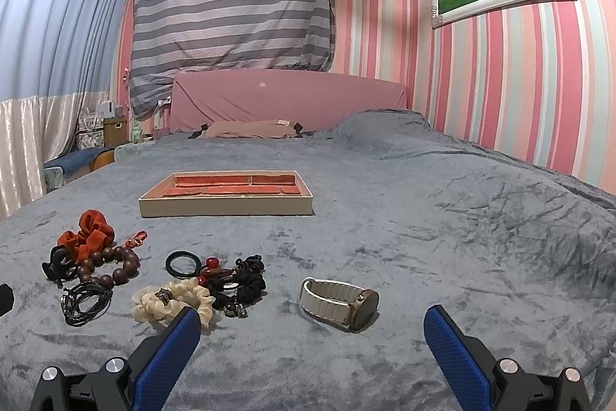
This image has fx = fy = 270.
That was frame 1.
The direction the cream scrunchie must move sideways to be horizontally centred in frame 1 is right.
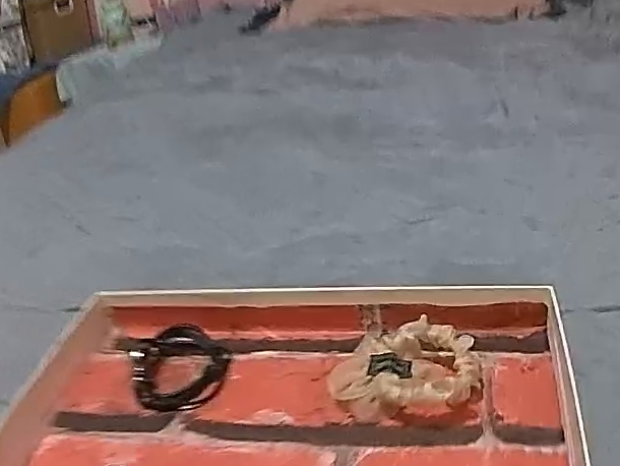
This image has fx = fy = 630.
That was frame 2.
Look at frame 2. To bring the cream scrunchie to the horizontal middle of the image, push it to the left.
